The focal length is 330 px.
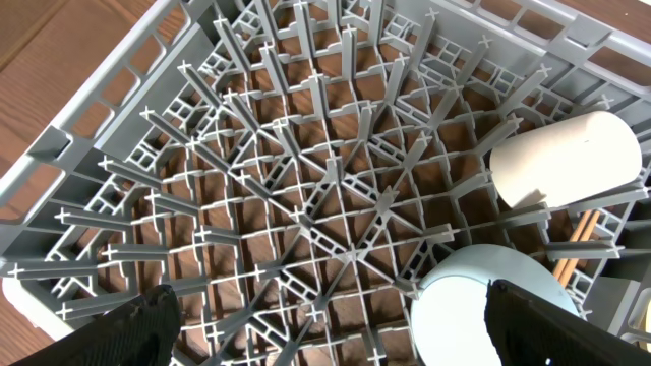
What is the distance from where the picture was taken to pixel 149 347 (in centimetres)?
8.1

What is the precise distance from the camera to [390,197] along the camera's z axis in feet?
1.032

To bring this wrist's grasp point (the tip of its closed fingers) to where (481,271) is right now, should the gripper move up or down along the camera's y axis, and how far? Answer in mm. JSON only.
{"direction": "down", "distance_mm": 25}

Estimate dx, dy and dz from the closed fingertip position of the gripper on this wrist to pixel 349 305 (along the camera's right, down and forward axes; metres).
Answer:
(0.022, 0.085, 0.227)

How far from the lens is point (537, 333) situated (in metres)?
0.069

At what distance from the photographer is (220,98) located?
0.370 metres

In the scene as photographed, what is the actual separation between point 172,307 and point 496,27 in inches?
14.42

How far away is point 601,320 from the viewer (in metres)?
0.276

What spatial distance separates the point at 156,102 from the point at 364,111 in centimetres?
22.7

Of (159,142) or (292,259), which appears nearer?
(292,259)

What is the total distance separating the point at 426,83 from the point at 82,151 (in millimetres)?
355

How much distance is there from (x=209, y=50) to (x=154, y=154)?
134 millimetres

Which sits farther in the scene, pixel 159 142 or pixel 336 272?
pixel 159 142

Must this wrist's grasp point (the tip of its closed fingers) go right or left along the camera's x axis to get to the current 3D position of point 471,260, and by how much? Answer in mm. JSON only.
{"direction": "right", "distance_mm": 102}

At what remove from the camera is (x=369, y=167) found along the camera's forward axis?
1.131 ft

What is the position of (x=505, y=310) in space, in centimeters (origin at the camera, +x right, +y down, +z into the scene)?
(4.4, 3.2, 8.2)

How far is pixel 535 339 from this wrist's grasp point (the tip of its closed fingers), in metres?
0.052

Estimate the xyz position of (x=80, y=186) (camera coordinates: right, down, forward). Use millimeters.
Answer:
(-250, 3, 331)

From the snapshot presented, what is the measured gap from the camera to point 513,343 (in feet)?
0.257

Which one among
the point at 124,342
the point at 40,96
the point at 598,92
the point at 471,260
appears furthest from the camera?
the point at 40,96

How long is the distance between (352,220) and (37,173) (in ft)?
1.176

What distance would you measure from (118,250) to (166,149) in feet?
0.427

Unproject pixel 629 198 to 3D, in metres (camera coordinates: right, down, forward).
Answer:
(0.239, 0.012, 0.260)

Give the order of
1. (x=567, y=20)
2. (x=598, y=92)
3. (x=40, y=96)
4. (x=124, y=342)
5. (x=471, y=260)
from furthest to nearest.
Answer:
(x=40, y=96)
(x=598, y=92)
(x=567, y=20)
(x=471, y=260)
(x=124, y=342)

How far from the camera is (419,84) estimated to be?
36.4 cm

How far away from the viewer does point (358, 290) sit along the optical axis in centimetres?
32.2
